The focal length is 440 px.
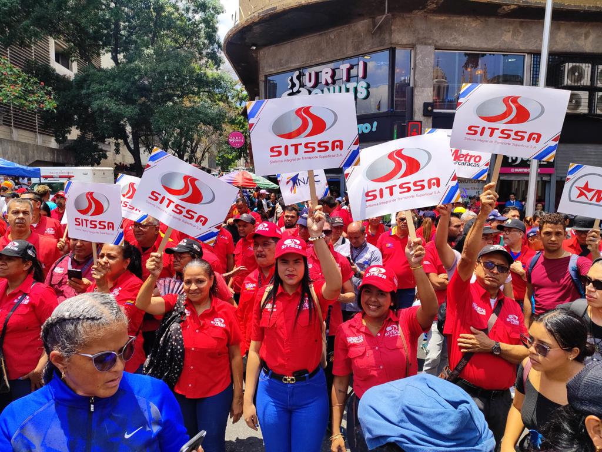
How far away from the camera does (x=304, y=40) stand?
18750 millimetres

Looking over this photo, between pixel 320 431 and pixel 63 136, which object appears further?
pixel 63 136

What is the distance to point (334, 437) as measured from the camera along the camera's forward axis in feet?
9.32

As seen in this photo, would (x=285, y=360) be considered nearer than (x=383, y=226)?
Yes

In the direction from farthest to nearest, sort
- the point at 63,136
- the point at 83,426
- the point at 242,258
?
the point at 63,136 > the point at 242,258 > the point at 83,426

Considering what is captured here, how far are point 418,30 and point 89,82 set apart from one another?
1619cm

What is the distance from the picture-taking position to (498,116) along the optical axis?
372 centimetres

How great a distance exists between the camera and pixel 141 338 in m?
3.61

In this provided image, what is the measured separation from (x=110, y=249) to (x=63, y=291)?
927 mm

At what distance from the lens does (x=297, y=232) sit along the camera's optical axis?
479 centimetres

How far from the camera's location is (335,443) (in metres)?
2.81

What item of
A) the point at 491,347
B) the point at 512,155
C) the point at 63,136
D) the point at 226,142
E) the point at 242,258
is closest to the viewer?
the point at 491,347

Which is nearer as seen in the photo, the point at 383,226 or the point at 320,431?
the point at 320,431

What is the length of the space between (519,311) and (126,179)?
4.97 metres

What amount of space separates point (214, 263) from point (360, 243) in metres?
1.99

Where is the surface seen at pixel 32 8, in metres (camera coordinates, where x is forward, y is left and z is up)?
(21.08, 12.94, 10.47)

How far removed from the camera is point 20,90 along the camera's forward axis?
1461cm

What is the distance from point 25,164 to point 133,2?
11073 mm

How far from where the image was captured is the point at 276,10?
16453 millimetres

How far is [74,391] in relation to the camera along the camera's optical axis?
1.67 m

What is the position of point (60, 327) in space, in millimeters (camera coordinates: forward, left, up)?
(1658, 913, -385)

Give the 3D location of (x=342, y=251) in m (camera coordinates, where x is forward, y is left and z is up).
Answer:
(5.85, -0.55, -0.33)

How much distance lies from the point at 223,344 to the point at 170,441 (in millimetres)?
1417
